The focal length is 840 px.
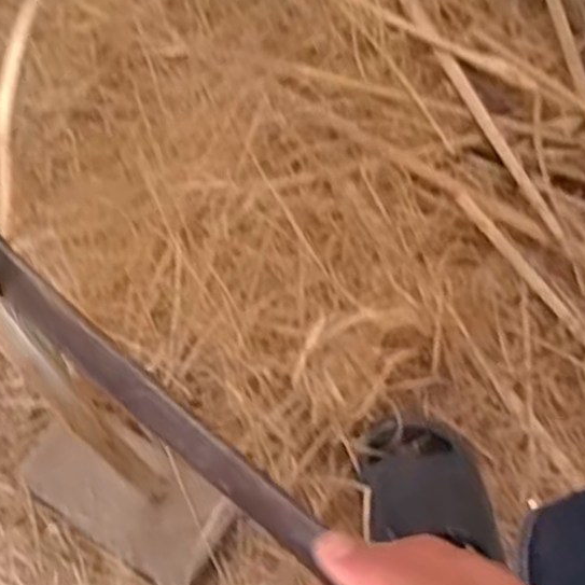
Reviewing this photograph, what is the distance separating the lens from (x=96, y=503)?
0.801 metres

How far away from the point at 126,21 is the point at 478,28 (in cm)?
44.2

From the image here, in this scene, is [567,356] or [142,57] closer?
[567,356]

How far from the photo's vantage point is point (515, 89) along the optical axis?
3.291ft

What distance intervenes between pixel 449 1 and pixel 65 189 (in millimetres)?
516

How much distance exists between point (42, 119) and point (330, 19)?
14.87 inches

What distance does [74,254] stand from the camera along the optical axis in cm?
91.0

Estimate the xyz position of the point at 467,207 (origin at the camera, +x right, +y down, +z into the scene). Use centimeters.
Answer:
(18.7, -9.1, 94.7)

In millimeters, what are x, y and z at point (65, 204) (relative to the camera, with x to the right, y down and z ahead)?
(-269, -104, 988)

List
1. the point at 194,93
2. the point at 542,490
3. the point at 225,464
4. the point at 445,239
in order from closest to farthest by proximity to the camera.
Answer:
the point at 225,464 → the point at 542,490 → the point at 445,239 → the point at 194,93

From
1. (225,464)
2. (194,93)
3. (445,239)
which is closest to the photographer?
(225,464)

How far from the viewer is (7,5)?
115.9 cm

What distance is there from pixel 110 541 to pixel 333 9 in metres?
0.686

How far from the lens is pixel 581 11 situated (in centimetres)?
109.1

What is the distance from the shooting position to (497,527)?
853 mm

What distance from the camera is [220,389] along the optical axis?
2.877 ft

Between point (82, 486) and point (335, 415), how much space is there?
25.8 centimetres

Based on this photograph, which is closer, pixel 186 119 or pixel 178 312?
pixel 178 312

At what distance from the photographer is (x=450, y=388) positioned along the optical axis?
2.898ft

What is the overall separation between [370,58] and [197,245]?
307 millimetres

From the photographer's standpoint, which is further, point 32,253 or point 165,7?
point 165,7

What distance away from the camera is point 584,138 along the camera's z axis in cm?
96.9

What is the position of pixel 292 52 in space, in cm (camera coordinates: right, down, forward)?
(-0.2, -29.8, 108.2)
